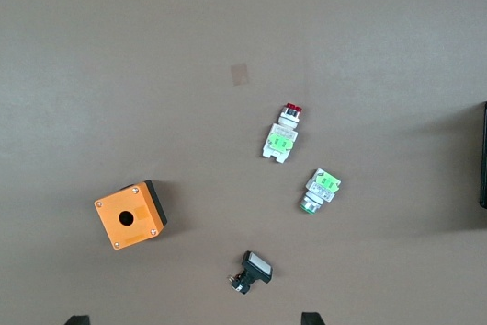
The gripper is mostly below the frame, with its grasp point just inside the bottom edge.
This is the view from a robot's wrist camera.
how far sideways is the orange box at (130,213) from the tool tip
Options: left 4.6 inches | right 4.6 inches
left 4.6 inches
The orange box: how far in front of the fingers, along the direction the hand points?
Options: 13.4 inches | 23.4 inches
13.4 inches
